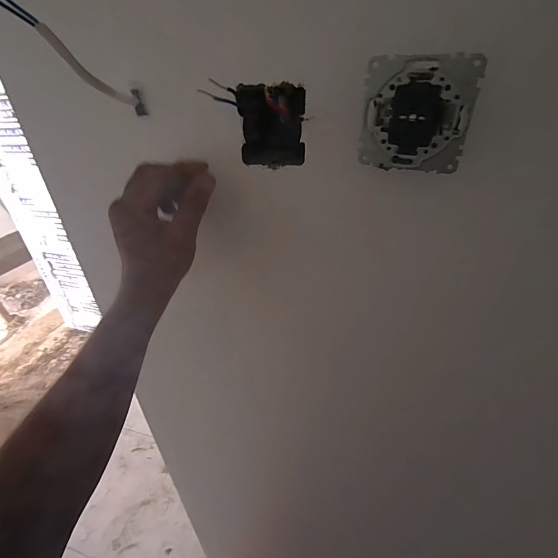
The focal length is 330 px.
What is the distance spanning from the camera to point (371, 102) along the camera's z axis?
0.233 metres

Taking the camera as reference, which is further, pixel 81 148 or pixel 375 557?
pixel 375 557

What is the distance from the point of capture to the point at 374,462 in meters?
0.925

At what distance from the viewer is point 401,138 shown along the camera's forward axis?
9.33 inches

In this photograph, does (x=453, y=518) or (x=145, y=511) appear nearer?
(x=453, y=518)

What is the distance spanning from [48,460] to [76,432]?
0.083 ft

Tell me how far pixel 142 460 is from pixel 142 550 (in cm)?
39.8

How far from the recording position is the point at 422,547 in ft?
2.592

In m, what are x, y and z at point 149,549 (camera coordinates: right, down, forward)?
(-0.513, 1.072, 1.291)

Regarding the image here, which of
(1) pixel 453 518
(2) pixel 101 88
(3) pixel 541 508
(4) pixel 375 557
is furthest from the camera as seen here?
(4) pixel 375 557

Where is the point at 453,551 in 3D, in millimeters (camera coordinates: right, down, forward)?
(394, 614, 735)

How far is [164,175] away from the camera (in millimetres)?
281

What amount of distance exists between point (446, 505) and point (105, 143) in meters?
1.025

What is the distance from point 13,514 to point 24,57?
18.19 inches

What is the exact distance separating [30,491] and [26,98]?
16.28 inches

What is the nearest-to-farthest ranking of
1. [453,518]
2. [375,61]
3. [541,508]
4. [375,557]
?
[375,61], [541,508], [453,518], [375,557]

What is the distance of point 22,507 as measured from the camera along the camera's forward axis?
9.52 inches

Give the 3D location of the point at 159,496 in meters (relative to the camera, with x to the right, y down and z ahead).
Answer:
(-0.531, 0.967, 1.448)

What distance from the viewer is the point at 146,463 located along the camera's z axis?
1.599 m

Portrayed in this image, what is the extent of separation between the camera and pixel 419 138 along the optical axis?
232mm

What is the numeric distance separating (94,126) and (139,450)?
65.76 inches

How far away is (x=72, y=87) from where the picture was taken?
0.423 m

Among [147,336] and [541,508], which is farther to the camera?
[541,508]
